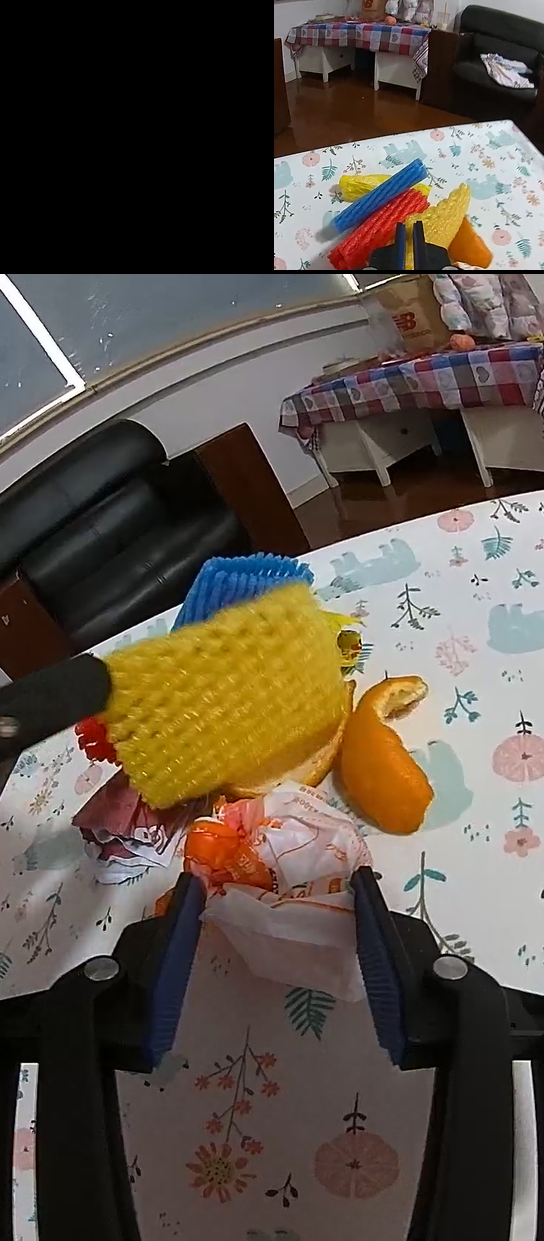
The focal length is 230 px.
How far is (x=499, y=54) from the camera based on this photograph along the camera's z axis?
156.7cm

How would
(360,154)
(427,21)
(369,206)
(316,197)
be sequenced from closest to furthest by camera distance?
(369,206), (316,197), (360,154), (427,21)

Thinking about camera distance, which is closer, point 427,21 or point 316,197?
point 316,197

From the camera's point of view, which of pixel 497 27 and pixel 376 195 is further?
pixel 497 27

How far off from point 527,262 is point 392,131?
3.798 ft

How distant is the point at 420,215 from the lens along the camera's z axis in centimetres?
14.3

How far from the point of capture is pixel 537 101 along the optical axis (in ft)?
3.959

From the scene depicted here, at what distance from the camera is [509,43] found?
1568 mm

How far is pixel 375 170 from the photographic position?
0.280 metres

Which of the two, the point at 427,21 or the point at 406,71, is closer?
the point at 406,71

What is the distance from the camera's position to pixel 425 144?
329mm

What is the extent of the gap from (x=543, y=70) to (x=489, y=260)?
4.252 feet

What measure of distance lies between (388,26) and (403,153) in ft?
4.616

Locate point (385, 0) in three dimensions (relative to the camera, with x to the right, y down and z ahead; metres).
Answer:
(-0.195, -1.141, 1.676)

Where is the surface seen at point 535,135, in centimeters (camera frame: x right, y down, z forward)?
(80.1, -2.6, 129.2)

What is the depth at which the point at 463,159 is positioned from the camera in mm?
317

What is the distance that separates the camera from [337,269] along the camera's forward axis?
163 mm

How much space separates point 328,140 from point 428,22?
4.379ft

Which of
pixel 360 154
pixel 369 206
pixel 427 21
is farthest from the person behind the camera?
pixel 427 21

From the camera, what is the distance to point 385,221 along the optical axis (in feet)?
0.532

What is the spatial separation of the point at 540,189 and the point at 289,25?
2.218 metres

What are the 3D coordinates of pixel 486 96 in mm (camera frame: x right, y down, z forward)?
(472, -247, 1338)

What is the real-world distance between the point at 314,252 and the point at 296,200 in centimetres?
7.1
